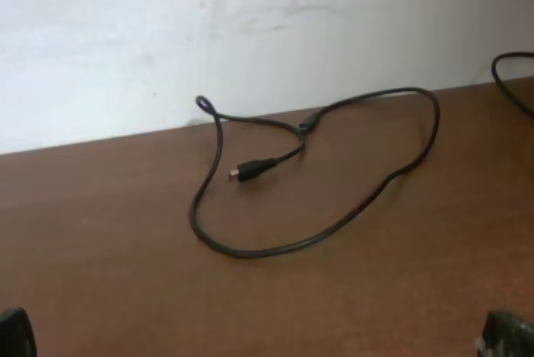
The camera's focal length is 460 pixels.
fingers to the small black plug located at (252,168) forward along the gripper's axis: 368 millimetres
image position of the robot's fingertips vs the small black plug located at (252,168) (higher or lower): lower
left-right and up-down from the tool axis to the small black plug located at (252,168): left by 10 millimetres, then down by 137 millimetres
